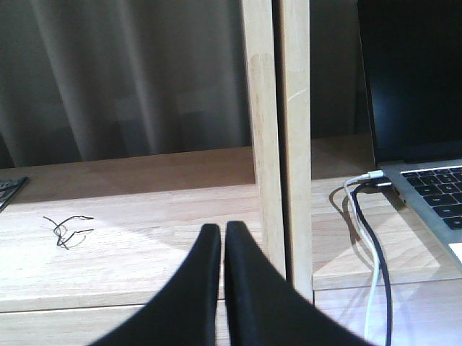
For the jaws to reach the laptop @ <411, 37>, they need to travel 9.6 inches right, 1.8 inches up and 14.7 inches forward.
